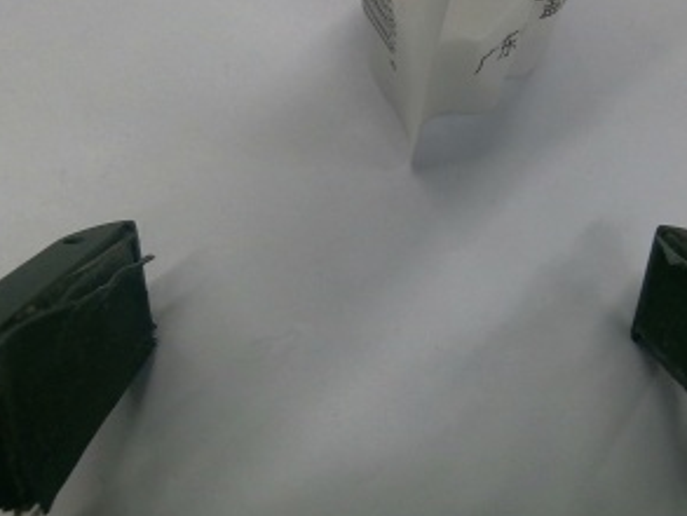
So how far away from us is the spot at (139, 350) in this picture in cm? Digits only.
8.6
Find the distance between the spot at (406, 139) and the spot at (191, 350). Give it in cm. Digits only.
6.3
Which one is more distant from the lens: the spot at (191, 350) or the spot at (181, 10)?
spot at (181, 10)
Work out how far the spot at (507, 57) is from the camera's viewpoint. Give it in cm. Digits only.
9.6
